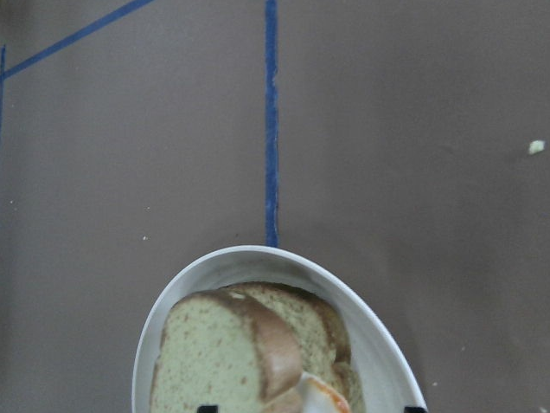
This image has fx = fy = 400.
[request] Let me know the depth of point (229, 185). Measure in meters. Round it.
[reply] About 0.28 meters
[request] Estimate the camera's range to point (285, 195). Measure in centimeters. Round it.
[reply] About 26 centimeters
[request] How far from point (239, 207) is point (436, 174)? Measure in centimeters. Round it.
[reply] About 13 centimeters
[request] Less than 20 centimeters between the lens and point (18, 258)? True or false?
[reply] False
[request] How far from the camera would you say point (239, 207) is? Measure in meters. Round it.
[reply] About 0.28 meters
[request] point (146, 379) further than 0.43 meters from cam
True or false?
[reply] False
